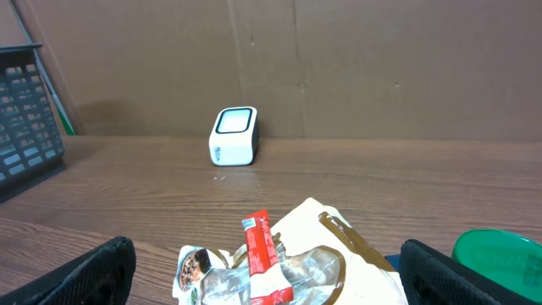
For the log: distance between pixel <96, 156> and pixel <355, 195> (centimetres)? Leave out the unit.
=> 65.3
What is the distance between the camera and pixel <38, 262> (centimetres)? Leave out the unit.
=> 37.6
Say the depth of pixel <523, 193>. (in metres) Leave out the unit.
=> 0.375
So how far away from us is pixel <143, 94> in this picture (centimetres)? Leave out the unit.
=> 76.7
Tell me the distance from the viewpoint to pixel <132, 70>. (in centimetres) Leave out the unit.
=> 74.6
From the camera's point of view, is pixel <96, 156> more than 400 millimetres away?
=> Yes
